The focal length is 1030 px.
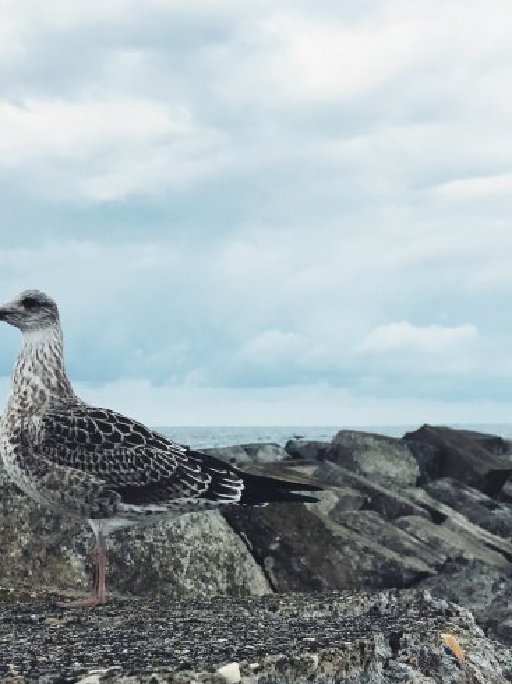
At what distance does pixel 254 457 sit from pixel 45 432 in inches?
549

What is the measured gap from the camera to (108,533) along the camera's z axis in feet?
25.3

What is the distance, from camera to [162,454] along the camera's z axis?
6.91 meters

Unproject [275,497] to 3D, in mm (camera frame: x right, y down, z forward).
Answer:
(136, 1091, 7117)

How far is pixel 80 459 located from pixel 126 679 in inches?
143

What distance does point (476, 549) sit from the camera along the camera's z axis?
14.0 m

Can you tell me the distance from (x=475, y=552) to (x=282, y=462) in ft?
16.0

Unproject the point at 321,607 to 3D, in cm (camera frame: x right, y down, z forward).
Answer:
(37, 151, 573)

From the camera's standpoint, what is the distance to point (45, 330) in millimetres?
7252

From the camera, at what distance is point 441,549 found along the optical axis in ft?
43.7

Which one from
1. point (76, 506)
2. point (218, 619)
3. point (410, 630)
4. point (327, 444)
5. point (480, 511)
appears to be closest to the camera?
point (410, 630)

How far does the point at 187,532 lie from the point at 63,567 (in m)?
1.08

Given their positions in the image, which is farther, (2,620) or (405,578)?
(405,578)

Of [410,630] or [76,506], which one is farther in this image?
[76,506]

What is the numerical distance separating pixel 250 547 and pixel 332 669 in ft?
19.3

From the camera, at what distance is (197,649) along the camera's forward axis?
12.3ft

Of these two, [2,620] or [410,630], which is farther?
[2,620]

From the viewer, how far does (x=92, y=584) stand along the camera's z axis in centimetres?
822

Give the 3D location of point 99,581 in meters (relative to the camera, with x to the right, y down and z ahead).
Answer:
(-0.99, 1.51, 6.37)

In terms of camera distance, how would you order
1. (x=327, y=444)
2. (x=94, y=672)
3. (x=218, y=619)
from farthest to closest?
(x=327, y=444) > (x=218, y=619) > (x=94, y=672)

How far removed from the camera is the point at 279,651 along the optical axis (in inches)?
137

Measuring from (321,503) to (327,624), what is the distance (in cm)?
823

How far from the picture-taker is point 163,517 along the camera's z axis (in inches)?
273
